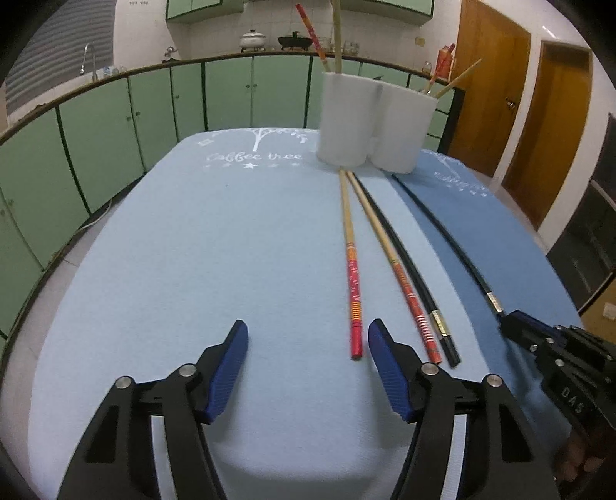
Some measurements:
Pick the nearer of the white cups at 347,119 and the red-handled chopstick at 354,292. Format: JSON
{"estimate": "red-handled chopstick"}
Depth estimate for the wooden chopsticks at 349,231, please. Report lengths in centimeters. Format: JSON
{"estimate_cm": 19.1}
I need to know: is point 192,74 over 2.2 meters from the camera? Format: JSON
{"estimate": false}
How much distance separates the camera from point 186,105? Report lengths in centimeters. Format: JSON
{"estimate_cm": 138.8}
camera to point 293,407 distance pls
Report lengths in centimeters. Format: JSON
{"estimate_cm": 10.0}
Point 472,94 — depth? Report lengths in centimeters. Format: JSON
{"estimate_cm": 144.9}
